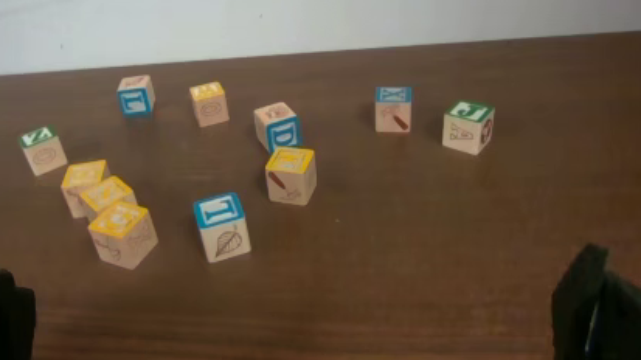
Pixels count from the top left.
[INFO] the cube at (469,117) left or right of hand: right
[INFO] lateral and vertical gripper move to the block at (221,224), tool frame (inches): left 1.2, down 5.1
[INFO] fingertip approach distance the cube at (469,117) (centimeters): 30.2
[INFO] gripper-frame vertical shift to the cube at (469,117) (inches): down 3.9
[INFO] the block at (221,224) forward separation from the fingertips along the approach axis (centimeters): 19.7
